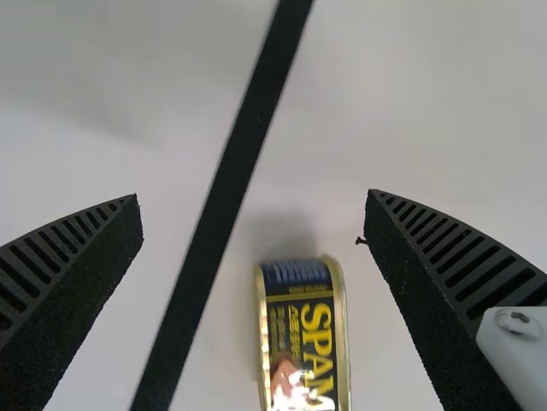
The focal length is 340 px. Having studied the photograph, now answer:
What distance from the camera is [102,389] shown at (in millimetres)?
216

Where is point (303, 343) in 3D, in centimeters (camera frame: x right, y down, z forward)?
(1.6, 7.7, 18.6)

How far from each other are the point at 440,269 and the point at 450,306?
0.013m

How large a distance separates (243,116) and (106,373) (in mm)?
193

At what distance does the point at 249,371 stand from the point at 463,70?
0.916ft

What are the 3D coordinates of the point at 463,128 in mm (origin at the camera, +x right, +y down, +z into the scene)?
(150, -60, 263)

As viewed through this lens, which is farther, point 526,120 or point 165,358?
point 526,120

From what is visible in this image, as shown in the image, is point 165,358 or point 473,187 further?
point 473,187

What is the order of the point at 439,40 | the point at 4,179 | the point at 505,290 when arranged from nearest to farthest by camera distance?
the point at 505,290
the point at 4,179
the point at 439,40

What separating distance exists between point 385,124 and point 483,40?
11.2 cm

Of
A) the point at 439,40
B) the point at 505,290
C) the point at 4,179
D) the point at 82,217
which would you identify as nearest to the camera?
the point at 505,290

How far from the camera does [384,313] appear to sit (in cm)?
25.1

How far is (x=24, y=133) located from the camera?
0.209 meters

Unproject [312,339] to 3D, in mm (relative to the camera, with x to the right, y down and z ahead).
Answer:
(21, 75, 186)

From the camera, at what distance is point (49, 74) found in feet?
0.694

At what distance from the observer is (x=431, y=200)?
0.258 meters

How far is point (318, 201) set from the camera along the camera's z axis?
24.2 centimetres

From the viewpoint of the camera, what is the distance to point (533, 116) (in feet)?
0.904

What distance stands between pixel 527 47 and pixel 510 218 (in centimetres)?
14.2

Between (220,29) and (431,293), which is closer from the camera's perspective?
(431,293)

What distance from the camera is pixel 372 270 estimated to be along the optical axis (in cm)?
24.9

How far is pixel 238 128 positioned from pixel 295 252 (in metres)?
0.094

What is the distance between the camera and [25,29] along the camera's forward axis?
0.209 m
